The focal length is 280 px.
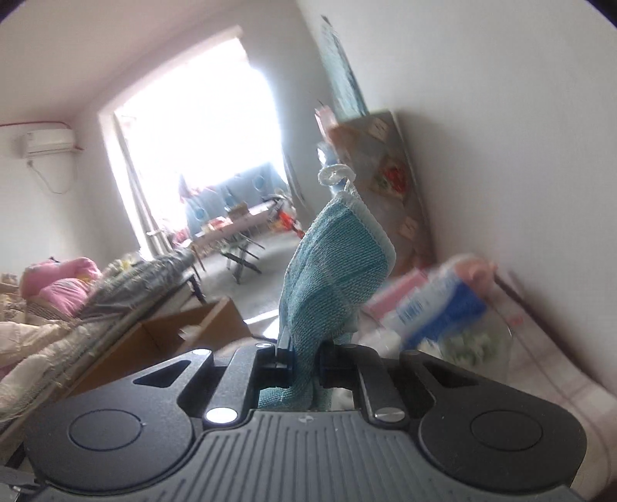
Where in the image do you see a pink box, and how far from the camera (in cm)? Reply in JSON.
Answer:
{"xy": [401, 290], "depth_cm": 40.3}

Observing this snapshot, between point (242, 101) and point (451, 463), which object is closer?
point (451, 463)

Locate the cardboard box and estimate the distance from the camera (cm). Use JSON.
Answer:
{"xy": [170, 336], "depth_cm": 55.9}

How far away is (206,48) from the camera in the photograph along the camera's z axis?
2.291 m

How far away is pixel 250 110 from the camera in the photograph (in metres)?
3.332

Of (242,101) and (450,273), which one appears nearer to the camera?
(450,273)

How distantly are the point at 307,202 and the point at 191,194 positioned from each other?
6.467 ft

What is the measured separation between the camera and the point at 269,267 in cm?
244.8

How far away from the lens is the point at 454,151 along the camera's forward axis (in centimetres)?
46.6

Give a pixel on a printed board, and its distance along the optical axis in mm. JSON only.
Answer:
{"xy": [390, 182], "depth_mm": 718}

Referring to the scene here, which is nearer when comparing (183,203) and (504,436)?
(504,436)

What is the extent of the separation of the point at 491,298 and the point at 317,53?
258.7 centimetres

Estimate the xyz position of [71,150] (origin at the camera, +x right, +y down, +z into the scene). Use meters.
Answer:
(-2.919, -1.416, 2.468)

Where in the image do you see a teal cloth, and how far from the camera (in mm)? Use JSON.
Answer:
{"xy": [332, 278], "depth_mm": 98}

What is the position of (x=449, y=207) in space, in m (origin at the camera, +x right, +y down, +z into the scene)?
(0.330, -0.132, 0.607)

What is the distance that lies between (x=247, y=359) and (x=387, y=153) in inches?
28.61

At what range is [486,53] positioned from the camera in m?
0.228

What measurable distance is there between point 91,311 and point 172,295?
0.557 m

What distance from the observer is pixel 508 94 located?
0.232 m

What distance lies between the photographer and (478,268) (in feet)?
1.161

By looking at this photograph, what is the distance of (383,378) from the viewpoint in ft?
0.240
